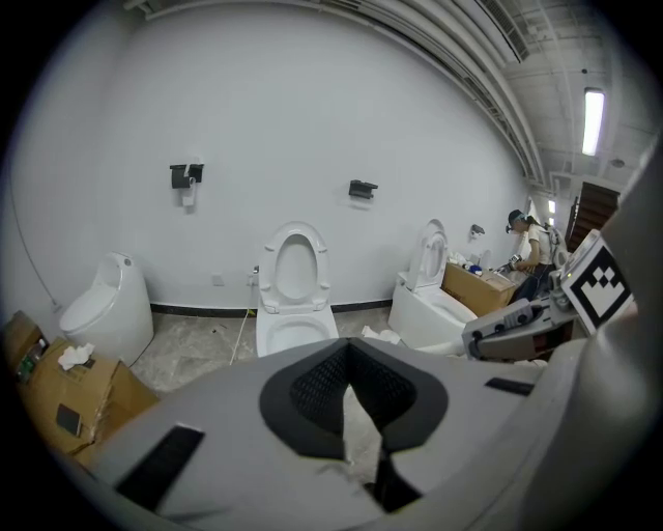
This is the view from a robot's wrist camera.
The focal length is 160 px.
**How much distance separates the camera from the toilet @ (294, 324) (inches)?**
29.7

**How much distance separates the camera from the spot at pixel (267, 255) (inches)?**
26.1

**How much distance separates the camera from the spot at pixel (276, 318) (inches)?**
26.7

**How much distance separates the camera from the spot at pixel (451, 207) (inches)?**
53.3

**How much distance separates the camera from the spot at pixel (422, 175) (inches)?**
44.0

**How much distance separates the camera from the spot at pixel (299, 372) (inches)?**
2.5

